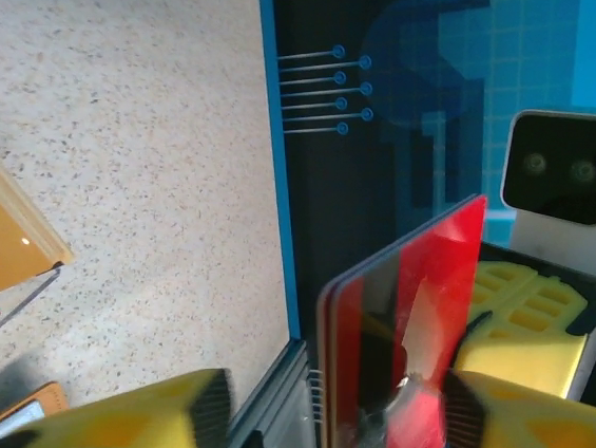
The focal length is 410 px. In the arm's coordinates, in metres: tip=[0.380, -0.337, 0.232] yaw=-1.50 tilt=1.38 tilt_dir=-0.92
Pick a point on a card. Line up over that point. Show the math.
Card: pixel (410, 346)
Spot straight below the gripper: (336, 390)
Error right in the picture ≈ -0.002 m
Error up in the picture ≈ 0.011 m
Picture right, in the arm's axes = (cos(yaw), sin(yaw)) = (cos(-1.50), sin(-1.50)) = (0.071, -0.997)
Picture up, in the arm's axes = (-sin(yaw), cos(yaw)) = (0.997, 0.071)
Move = error right · picture right + error up · picture up = -0.002 · (0.071, -0.997) + 0.011 · (0.997, 0.071) = (0.011, 0.003) m
Target = tip + move = (0.380, -0.337) + (0.011, 0.003) = (0.391, -0.334) m
Length of the move = √(0.011² + 0.003²) = 0.011 m
Already lined up (within 0.02 m)? 0.011 < 0.02, so yes
